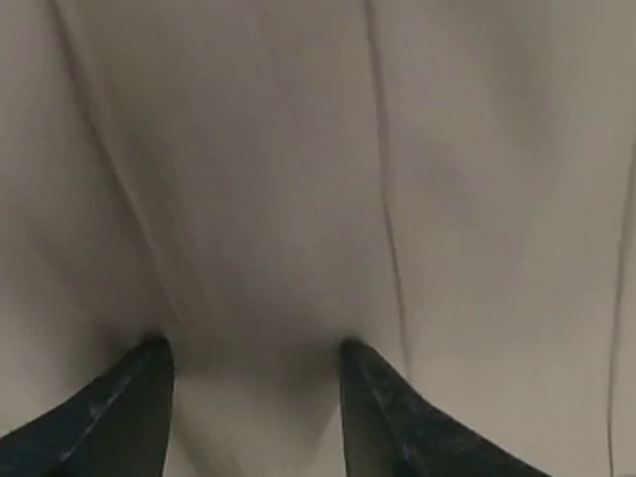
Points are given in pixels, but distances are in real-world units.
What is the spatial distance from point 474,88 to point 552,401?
7.9cm

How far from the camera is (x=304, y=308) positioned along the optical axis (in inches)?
5.80

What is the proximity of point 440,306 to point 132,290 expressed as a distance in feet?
0.200

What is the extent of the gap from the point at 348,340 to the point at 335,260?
16 millimetres

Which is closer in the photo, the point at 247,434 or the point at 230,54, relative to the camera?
the point at 230,54

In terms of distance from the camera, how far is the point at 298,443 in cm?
16.6

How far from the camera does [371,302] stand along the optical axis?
0.149 meters

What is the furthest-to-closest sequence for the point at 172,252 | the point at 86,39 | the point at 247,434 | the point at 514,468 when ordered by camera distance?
the point at 247,434, the point at 172,252, the point at 86,39, the point at 514,468

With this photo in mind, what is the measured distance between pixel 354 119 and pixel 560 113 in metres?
0.036

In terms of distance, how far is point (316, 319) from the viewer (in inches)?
5.87

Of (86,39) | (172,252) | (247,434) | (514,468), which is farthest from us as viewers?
(247,434)

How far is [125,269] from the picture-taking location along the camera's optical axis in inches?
5.42

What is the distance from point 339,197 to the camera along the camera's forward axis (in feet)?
0.446

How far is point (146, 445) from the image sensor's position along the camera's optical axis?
0.123 m

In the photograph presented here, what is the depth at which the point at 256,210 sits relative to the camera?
13.5 cm

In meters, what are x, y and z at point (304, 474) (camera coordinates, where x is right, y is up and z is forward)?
(-0.003, -0.055, 0.171)

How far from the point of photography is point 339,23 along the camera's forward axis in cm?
12.0

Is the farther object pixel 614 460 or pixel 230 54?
pixel 614 460

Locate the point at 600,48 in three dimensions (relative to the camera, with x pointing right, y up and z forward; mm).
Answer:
(47, 31, 127)

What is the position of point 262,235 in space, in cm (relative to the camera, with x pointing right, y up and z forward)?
(-1.0, 0.0, 13.8)

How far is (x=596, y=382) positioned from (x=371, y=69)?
91 mm

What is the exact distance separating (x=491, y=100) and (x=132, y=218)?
0.066 metres

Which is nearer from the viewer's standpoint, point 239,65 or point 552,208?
point 239,65
